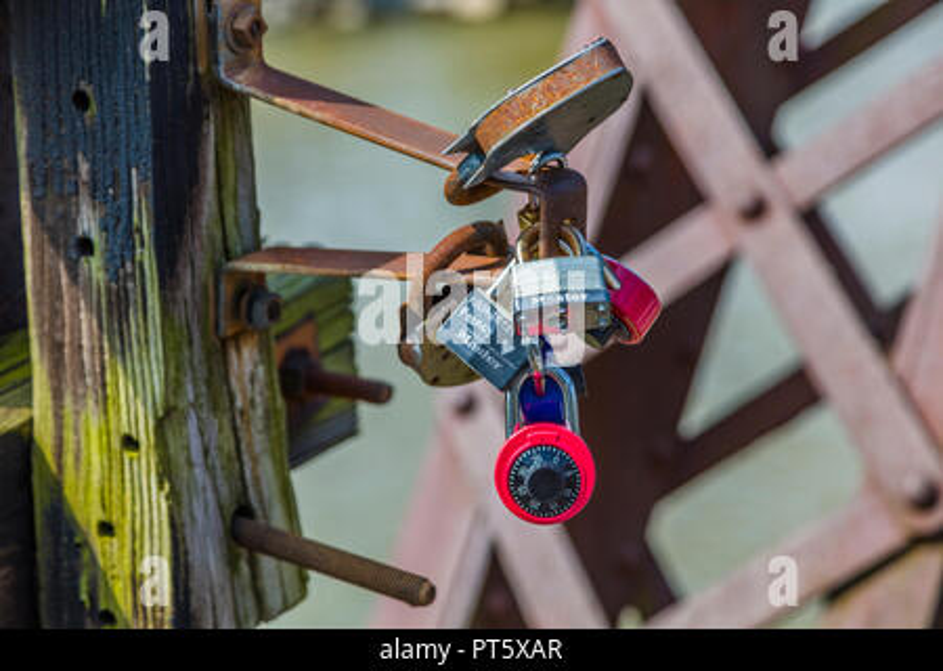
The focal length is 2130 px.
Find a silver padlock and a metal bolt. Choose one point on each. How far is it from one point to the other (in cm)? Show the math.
Silver padlock: at (487, 334), depth ≈ 103.1 cm
Metal bolt: at (334, 563), depth ≈ 116.5 cm
Offset across the image ≈ 15.0 cm
Depth offset = 116.5 − 103.1 = 13.4 cm
Distance = √(offset across the image² + depth offset²) = √(15.0² + 13.4²) = 20.1 cm
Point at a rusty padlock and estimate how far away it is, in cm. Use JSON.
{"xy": [439, 311], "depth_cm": 107.8}
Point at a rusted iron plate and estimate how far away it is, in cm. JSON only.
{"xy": [545, 112], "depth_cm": 97.8}
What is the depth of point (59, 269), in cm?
115.6
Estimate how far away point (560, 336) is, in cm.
101.7
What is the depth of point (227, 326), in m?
1.159
